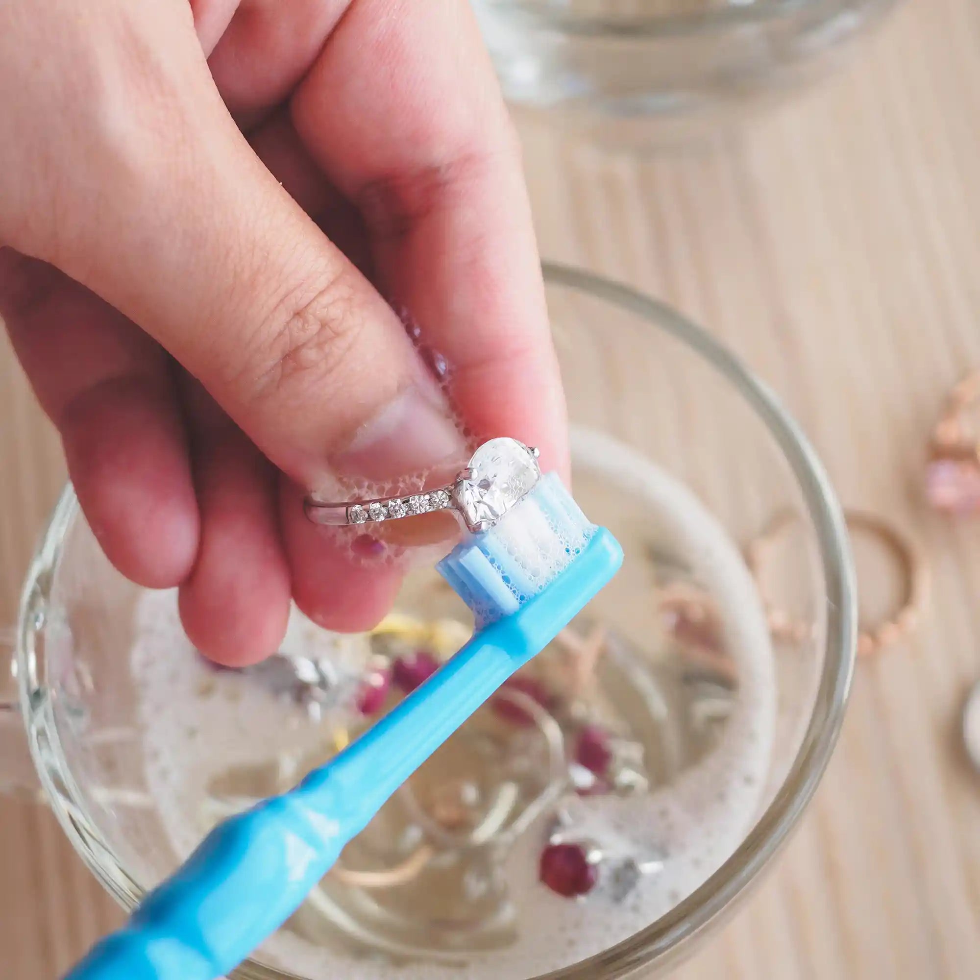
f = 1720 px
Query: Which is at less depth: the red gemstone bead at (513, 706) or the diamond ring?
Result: the diamond ring
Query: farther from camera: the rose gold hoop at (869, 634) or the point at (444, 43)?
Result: the rose gold hoop at (869, 634)
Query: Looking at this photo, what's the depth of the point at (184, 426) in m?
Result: 0.177 m
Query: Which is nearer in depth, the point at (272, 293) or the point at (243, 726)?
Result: the point at (272, 293)
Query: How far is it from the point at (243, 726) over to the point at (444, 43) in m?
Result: 0.076 m
